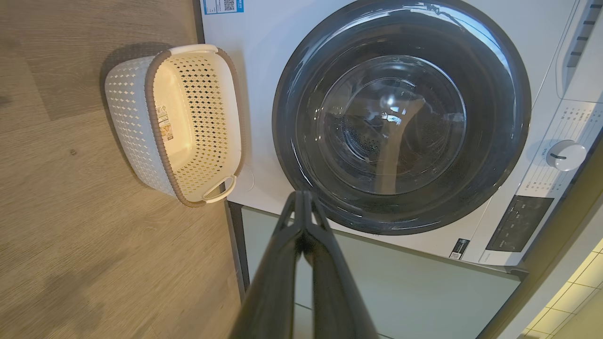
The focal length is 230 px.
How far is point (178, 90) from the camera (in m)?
0.56
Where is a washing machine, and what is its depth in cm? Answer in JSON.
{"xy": [421, 107], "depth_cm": 49.3}
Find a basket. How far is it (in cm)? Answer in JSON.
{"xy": [168, 88], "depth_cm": 54.7}
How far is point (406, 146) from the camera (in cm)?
52.6
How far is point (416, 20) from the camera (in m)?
0.40
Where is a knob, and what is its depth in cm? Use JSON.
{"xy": [562, 160], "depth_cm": 42.0}
